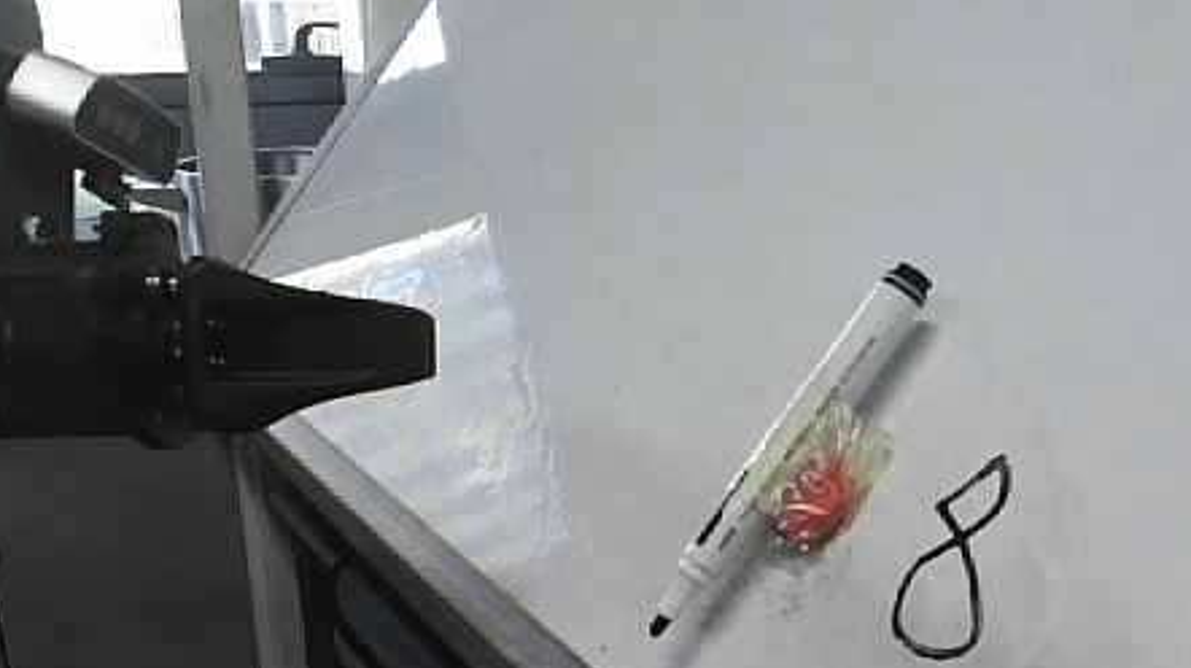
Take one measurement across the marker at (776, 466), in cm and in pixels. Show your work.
Actual size ≈ 14.5 cm
Edge pixels: (655, 634), (918, 272)
Size in pixels = √((918 - 655)² + (634 - 272)²) = 447 px
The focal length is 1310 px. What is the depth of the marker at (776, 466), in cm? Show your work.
Depth = focal length · actual size / size in pixels = 1310 · 14.5 / 447 = 42.5 cm
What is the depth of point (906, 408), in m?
0.407
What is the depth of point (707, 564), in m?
0.426
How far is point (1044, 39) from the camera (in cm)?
43.6
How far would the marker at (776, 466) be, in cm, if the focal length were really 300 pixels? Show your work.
Depth = focal length · actual size / size in pixels = 300 · 14.5 / 447 = 9.7 cm
